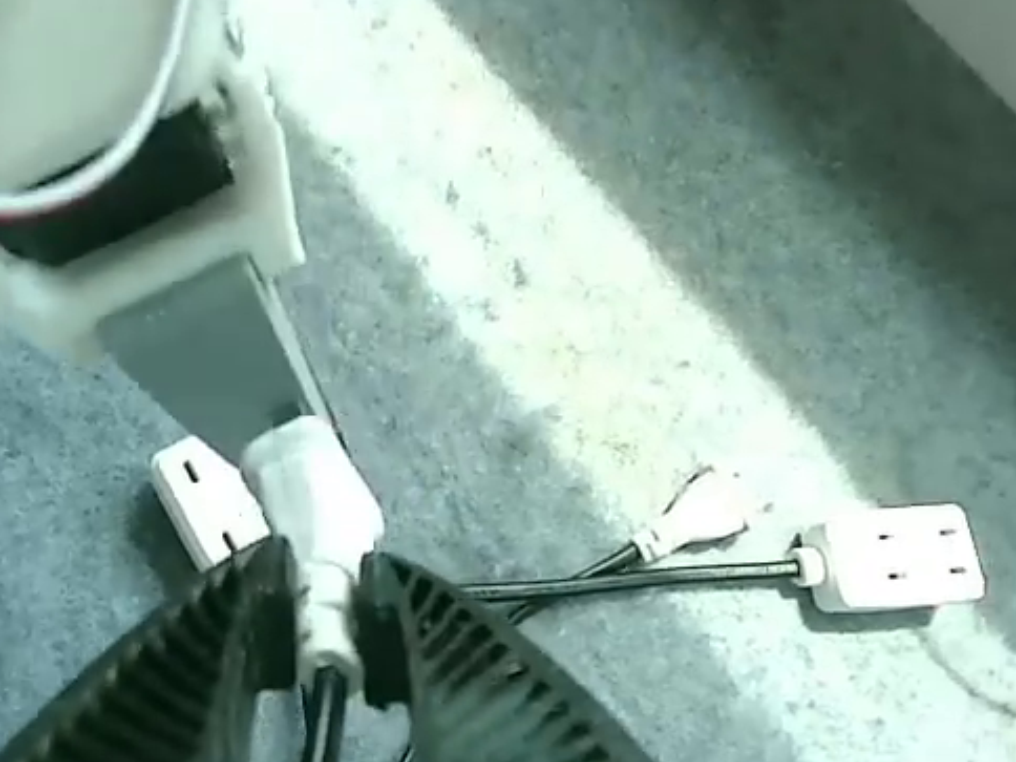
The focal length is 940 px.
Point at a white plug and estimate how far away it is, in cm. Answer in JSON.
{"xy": [880, 559], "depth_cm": 28.9}
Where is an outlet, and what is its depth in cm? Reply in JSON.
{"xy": [213, 509], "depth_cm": 24.7}
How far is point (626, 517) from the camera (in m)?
0.295
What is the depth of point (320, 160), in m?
0.310
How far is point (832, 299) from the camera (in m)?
0.339
